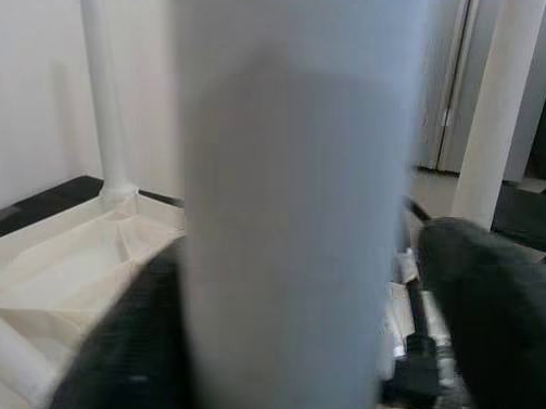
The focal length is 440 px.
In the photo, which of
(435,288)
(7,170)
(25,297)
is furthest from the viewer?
(7,170)

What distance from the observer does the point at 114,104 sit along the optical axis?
24.45 inches

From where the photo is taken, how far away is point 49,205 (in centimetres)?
68.8

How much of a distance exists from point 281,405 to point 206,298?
0.062 ft

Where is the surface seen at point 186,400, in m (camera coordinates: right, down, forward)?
(-0.013, 0.029, 0.065)

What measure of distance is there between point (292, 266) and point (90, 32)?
59.6cm

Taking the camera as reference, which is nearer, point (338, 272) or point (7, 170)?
point (338, 272)

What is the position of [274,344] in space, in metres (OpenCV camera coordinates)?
(0.000, 0.019, 0.061)

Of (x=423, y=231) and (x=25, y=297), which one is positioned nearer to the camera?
(x=423, y=231)

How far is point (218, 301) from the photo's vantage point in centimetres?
6.2

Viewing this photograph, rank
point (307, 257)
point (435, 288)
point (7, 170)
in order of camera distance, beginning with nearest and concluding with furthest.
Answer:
point (307, 257)
point (435, 288)
point (7, 170)

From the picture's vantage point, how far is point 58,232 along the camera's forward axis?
1.911ft

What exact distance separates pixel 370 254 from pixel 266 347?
0.02 m

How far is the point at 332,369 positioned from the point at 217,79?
0.146ft

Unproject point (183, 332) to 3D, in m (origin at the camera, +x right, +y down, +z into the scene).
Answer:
(-0.013, 0.019, 0.067)

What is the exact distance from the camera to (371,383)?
7.0cm

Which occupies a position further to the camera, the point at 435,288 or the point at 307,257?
the point at 435,288

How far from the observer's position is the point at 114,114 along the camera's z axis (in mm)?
627

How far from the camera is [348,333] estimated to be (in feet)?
0.20

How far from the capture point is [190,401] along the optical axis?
6.7 cm

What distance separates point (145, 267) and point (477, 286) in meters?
0.06

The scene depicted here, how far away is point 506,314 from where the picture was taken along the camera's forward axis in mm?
64
